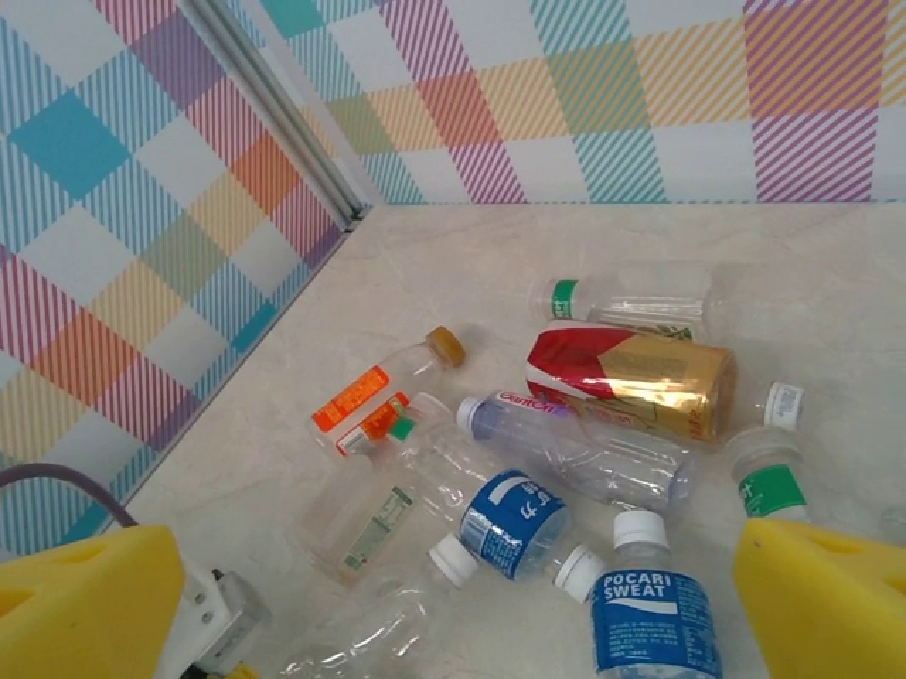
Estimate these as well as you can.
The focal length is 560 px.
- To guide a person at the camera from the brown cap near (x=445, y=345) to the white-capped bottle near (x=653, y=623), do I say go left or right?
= right
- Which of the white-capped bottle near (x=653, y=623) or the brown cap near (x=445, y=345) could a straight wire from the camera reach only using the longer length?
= the brown cap
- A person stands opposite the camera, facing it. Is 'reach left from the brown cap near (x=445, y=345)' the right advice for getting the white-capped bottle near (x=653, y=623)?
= yes
